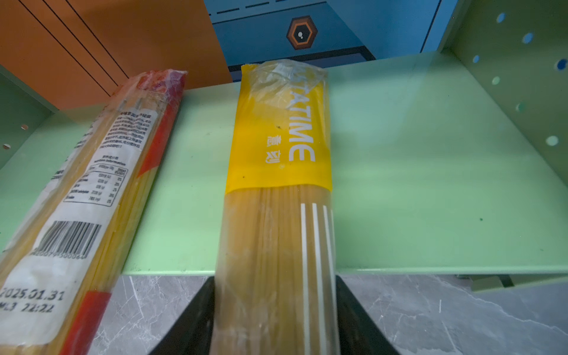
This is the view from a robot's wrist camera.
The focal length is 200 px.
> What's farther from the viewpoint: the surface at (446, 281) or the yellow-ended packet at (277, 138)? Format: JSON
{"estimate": "surface at (446, 281)"}
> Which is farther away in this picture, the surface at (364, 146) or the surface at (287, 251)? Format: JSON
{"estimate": "surface at (364, 146)"}
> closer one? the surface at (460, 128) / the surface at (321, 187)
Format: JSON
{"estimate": "surface at (321, 187)"}
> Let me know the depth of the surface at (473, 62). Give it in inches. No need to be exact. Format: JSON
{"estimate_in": 7}
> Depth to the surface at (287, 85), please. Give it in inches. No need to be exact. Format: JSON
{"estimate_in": 7}
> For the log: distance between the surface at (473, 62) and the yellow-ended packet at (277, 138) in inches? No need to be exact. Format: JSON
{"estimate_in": 8}
